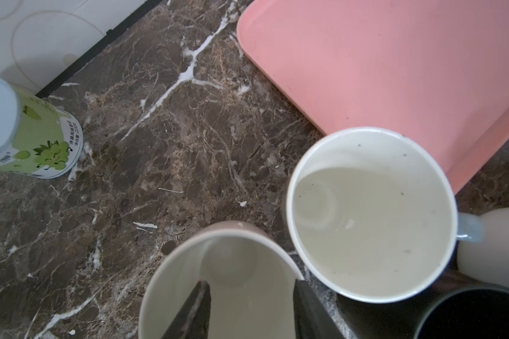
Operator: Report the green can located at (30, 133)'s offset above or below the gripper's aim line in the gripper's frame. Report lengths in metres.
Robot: Go 0.042m up.
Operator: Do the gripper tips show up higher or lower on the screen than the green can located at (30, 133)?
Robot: The gripper tips are lower in the picture.
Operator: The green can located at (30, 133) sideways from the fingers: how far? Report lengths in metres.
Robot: That's 0.192m to the left.
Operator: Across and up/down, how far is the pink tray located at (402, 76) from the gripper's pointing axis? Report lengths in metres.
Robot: It's 0.158m to the right and 0.083m up.
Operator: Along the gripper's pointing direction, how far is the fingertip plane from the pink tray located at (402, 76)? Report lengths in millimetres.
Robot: It's 167mm.
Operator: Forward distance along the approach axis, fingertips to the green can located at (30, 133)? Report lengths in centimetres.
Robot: The green can located at (30, 133) is 11.3cm ahead.
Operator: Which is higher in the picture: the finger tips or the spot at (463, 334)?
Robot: In the picture, the finger tips appear higher than the spot at (463, 334).
